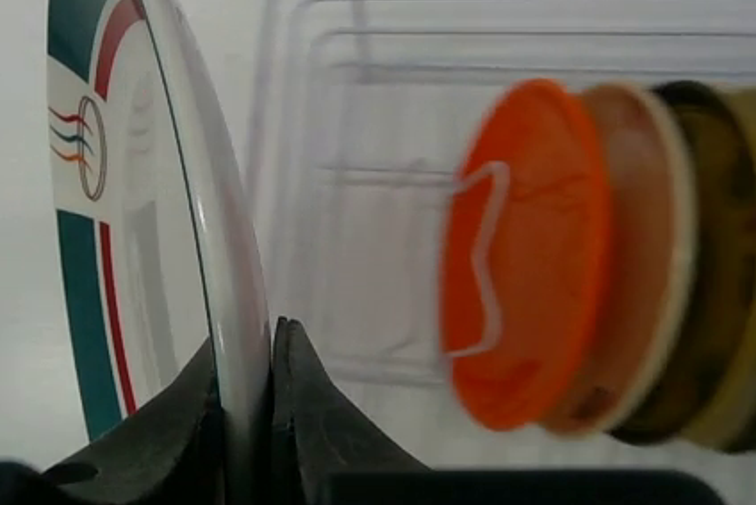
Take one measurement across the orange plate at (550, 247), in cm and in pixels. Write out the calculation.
Real size ≈ 14.3 cm
Edges: (514, 427), (537, 81)
Size in pixels = √((537 - 514)² + (427 - 81)²) = 347 px
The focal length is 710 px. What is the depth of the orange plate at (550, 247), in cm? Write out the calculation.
Distance from the camera = focal length × real size / size in pixels = 710 × 14.3 / 347 = 29.3 cm
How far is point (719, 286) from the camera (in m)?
0.249
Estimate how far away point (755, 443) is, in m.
0.256
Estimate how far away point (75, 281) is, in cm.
26.8
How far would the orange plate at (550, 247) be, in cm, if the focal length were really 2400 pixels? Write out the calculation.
Distance from the camera = focal length × real size / size in pixels = 2400 × 14.3 / 347 = 98.9 cm
